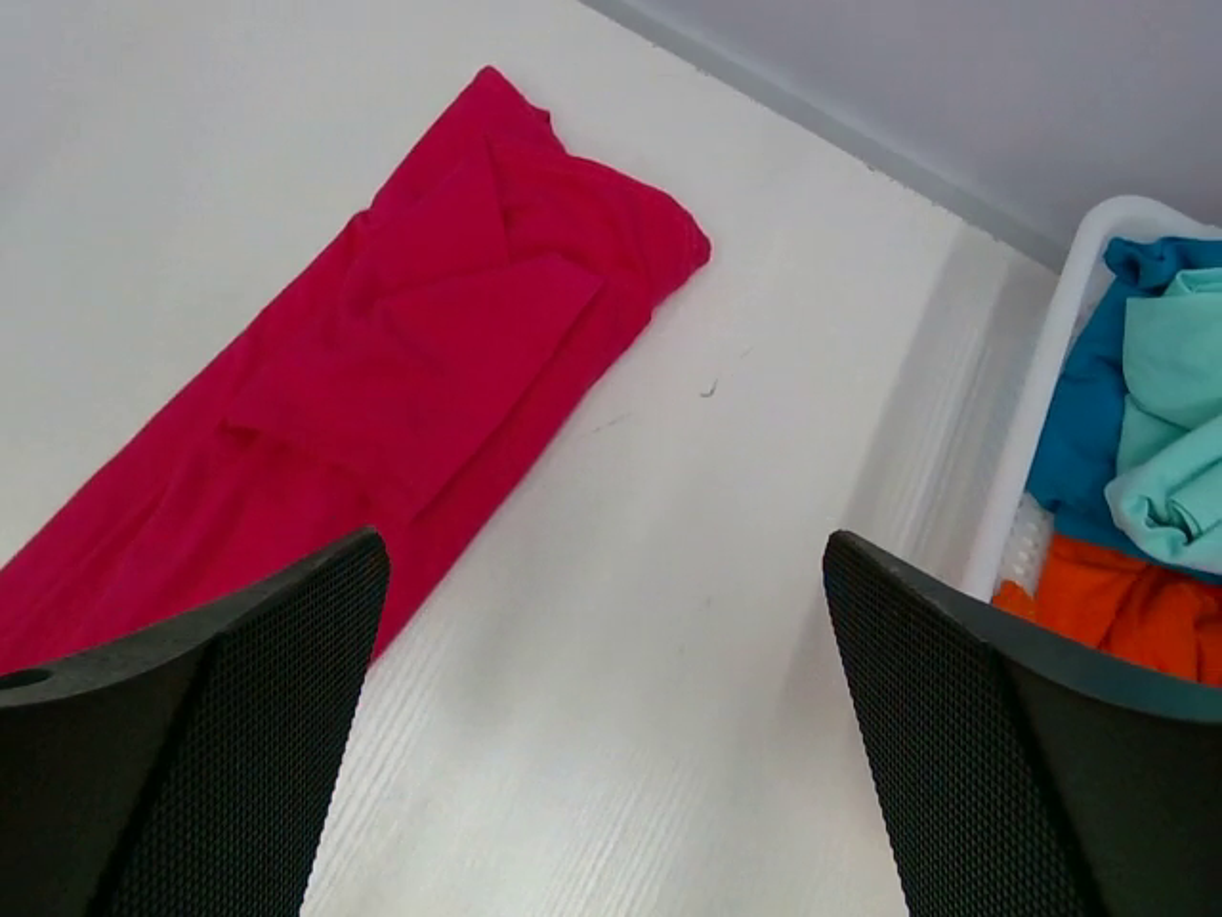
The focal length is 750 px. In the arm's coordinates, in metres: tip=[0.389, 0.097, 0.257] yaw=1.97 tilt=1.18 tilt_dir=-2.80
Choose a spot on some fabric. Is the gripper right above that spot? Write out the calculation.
Fabric: pixel (1142, 612)
Spot straight below the gripper: (542, 634)
Gap right in the image ≈ 0.327 m
Gap up in the image ≈ 0.015 m
Image right, in the arm's axes = (cos(yaw), sin(yaw)) = (cos(1.97), sin(1.97)) = (-0.389, 0.921)
Image up, in the arm's axes = (-sin(yaw), cos(yaw)) = (-0.921, -0.389)
Move = gap right × image right + gap up × image up = 0.327 × (-0.389, 0.921) + 0.015 × (-0.921, -0.389) = (-0.141, 0.295) m
Goal = tip + move = (0.389, 0.097) + (-0.141, 0.295) = (0.248, 0.392) m
Length of the move = √((-0.141)² + 0.295²) = 0.327 m
Lined up (within 0.02 m)? 0.327 ≥ 0.02, so no
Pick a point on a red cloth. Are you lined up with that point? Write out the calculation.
Red cloth: pixel (396, 390)
Spot straight below the gripper: (542, 634)
Gap right in the image ≈ -0.079 m
Gap up in the image ≈ 0.118 m
Image right, in the arm's axes = (cos(yaw), sin(yaw)) = (cos(1.97), sin(1.97)) = (-0.389, 0.921)
Image up, in the arm's axes = (-sin(yaw), cos(yaw)) = (-0.921, -0.389)
Move = gap right × image right + gap up × image up = -0.079 × (-0.389, 0.921) + 0.118 × (-0.921, -0.389) = (-0.078, -0.119) m
Goal = tip + move = (0.389, 0.097) + (-0.078, -0.119) = (0.311, -0.022) m
Length of the move = √((-0.078)² + (-0.119)²) = 0.142 m
Lined up (within 0.02 m)? 0.142 ≥ 0.02, so no
